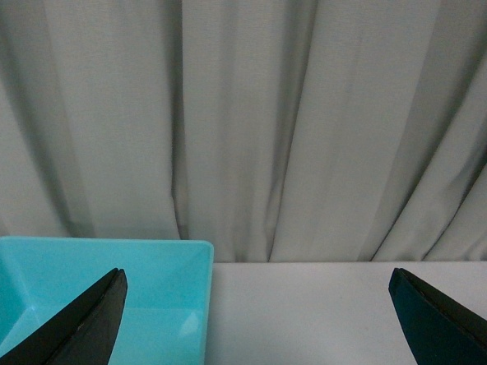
What lateral correction lines the TCP up with the turquoise bin at (21,279)?
Answer:
That's 9.7 inches left.
Does the hand have to go higher or lower in its camera image to point at the turquoise bin at (21,279)?
Answer:
Nudge it down.
What is the projected distance from the fingertips to the turquoise bin at (21,279) along the approach direction?
Answer:
Looks like 8.3 inches.
